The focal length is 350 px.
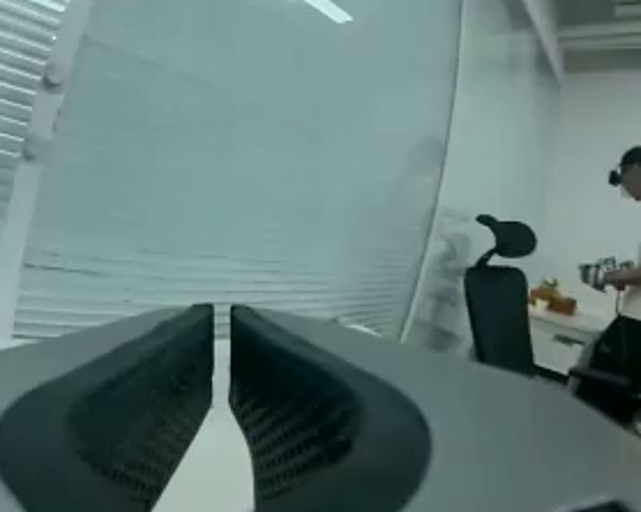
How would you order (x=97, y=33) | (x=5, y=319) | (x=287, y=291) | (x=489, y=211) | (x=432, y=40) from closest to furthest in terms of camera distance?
(x=97, y=33)
(x=5, y=319)
(x=287, y=291)
(x=432, y=40)
(x=489, y=211)

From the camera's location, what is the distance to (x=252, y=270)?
67.3 cm

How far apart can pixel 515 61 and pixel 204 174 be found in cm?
169.9

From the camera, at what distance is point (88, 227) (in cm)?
42.7

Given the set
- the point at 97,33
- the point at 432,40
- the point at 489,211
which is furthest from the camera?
the point at 489,211

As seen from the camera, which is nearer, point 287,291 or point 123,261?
point 123,261

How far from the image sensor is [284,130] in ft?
2.045

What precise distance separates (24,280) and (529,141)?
2.263 m

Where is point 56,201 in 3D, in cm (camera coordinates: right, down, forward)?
(-34.7, -5.1, 38.1)

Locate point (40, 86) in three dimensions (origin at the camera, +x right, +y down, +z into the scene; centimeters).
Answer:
(-33.7, -18.5, 29.8)

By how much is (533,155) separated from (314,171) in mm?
1867

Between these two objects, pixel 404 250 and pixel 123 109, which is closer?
pixel 123 109

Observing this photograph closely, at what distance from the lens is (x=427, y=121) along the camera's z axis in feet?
3.218

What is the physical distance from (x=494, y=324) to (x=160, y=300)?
1129 mm

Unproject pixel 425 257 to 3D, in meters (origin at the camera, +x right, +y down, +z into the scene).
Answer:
(0.337, 0.011, 1.175)

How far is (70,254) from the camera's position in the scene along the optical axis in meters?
0.421

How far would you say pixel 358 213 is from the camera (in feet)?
2.821

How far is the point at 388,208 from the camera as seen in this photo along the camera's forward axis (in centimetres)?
94.8

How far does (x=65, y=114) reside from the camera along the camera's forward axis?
346 mm

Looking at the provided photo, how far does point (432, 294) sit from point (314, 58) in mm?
953

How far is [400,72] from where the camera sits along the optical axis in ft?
2.734

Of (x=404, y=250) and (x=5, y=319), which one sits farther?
(x=404, y=250)

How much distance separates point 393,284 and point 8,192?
0.973 m
